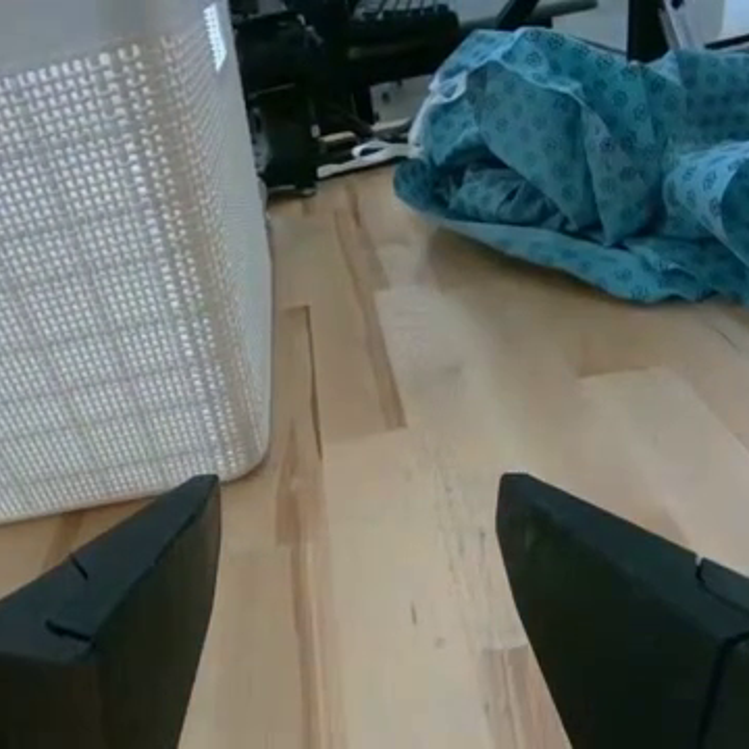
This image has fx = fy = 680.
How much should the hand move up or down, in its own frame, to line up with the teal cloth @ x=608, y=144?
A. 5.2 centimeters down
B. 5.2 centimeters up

B. 5.2 centimeters up

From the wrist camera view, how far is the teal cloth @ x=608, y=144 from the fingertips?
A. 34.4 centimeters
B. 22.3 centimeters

A. 34.4 centimeters

